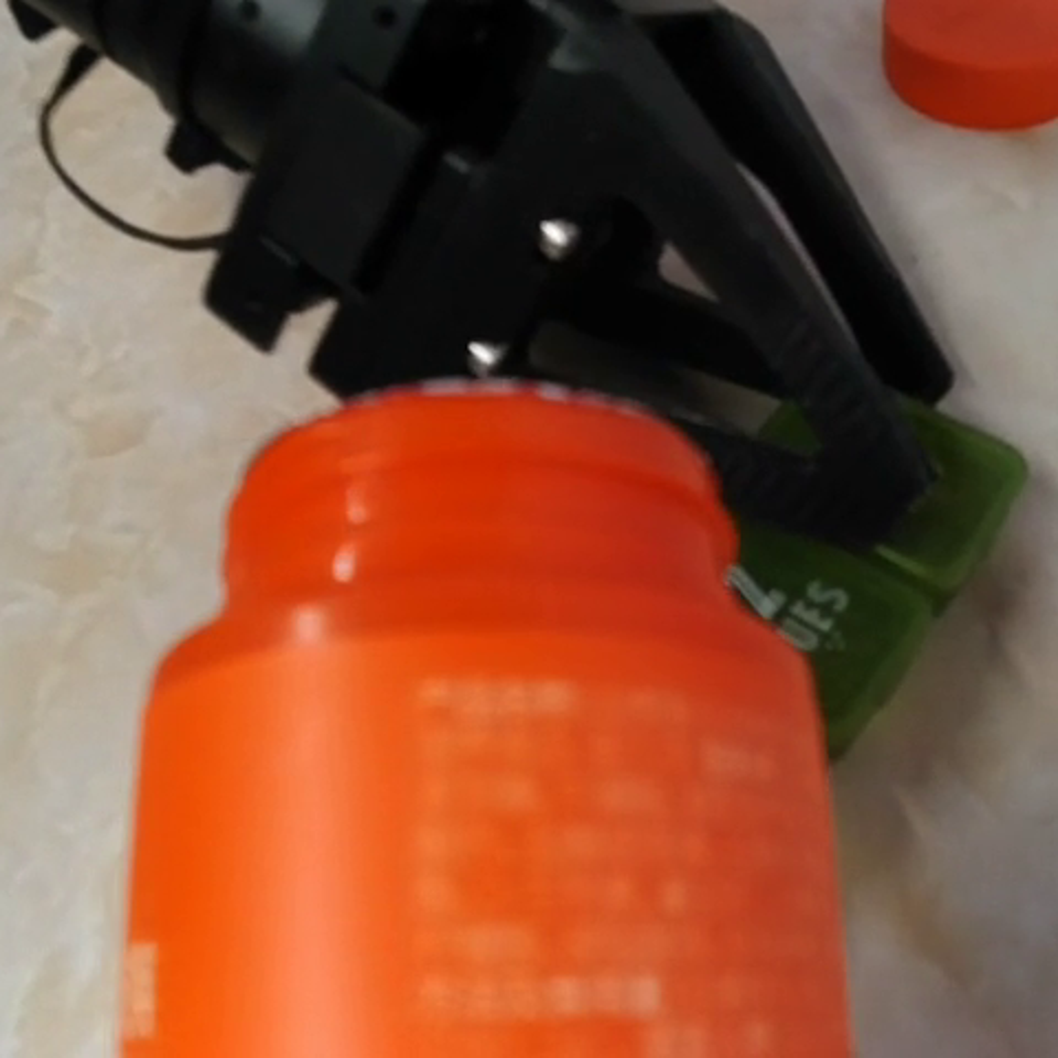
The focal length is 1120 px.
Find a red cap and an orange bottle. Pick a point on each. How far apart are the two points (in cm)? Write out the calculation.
Red cap: pixel (977, 65), depth ~ 22.3 cm
Orange bottle: pixel (483, 787), depth ~ 5.7 cm
Gap in the image plane ~ 16.0 cm
Depth gap = 22.3 - 5.7 = 16.6 cm
Straight-line distance = sqrt(gap in the image plane**2 + depth gap**2) = sqrt(16.0**2 + 16.6**2) = 23.1 cm
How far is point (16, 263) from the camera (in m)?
0.31
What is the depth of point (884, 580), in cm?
15.8
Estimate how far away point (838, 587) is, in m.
0.16
